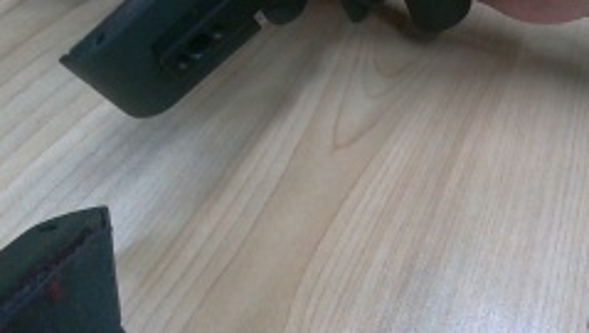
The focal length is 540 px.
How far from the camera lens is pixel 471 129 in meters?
0.20

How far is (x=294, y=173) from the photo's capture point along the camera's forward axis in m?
0.17

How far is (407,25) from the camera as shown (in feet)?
0.79

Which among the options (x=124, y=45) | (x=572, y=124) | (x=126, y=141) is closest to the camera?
(x=124, y=45)

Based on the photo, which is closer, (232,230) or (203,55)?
(203,55)

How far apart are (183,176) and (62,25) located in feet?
0.27

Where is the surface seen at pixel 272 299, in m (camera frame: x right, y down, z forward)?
(-0.006, 0.037, 0.145)

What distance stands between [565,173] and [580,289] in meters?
0.05

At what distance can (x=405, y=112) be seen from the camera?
0.20 m

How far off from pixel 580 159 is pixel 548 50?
0.219ft

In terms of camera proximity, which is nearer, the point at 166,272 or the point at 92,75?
the point at 92,75

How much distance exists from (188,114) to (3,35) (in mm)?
72

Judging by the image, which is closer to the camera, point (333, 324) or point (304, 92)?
point (333, 324)

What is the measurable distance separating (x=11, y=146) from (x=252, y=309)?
0.09 m

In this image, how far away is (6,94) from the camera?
17.5cm

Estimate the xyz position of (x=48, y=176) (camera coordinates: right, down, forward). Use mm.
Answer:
(-72, 3, 158)

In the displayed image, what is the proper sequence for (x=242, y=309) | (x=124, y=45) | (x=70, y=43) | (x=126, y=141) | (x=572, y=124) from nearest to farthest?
(x=124, y=45), (x=242, y=309), (x=126, y=141), (x=70, y=43), (x=572, y=124)

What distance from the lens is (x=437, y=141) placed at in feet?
0.65

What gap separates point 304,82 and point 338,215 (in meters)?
0.06

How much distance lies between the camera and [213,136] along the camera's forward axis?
0.18 m

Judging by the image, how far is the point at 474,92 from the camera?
0.717 feet

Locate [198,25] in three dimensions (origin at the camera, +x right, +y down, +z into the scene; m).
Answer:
(-0.021, -0.030, 0.120)

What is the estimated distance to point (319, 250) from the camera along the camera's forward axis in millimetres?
158
